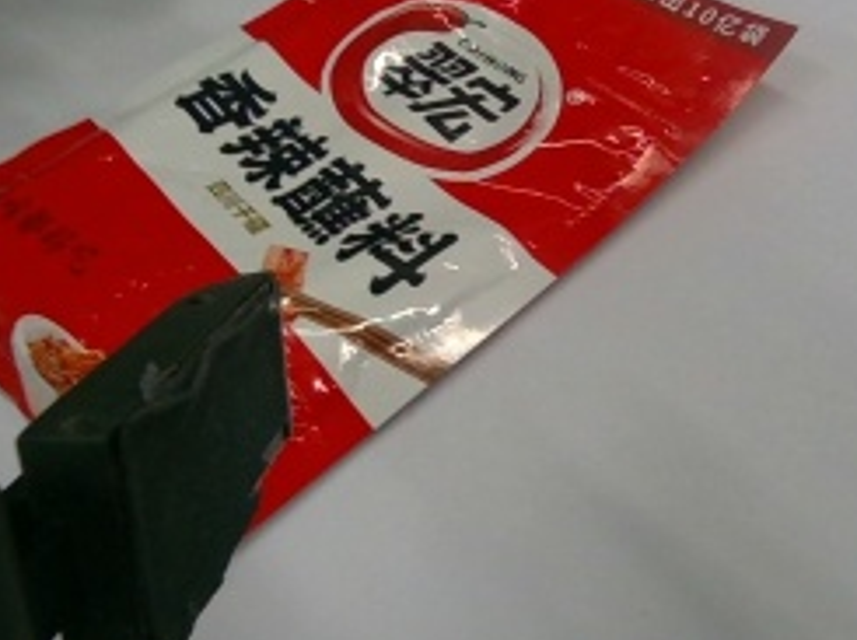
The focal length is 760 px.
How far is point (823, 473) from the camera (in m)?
0.166
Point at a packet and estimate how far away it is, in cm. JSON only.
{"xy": [411, 138], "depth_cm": 22.6}
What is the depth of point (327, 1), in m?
0.267
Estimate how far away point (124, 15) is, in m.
0.283
